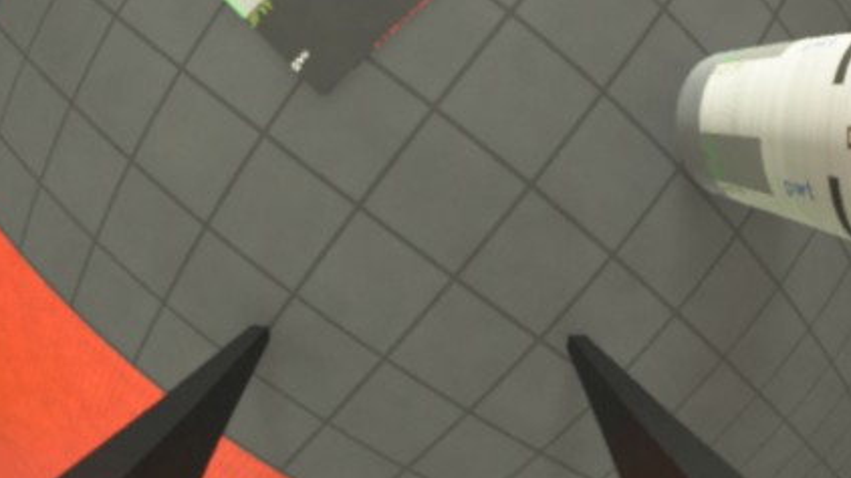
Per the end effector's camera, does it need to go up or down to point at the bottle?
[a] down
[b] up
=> [b]
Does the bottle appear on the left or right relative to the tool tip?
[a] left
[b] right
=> [b]
